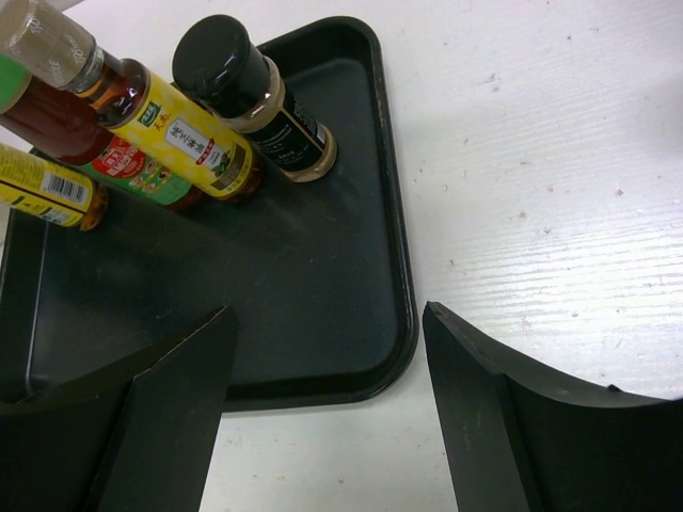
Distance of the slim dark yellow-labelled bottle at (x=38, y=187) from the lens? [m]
0.298

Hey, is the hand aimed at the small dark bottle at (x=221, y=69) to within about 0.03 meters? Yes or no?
no

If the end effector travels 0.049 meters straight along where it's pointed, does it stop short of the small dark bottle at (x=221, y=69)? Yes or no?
yes

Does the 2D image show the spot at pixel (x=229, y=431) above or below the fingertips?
below

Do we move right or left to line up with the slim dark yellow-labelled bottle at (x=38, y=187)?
left

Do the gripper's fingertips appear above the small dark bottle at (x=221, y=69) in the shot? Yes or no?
no

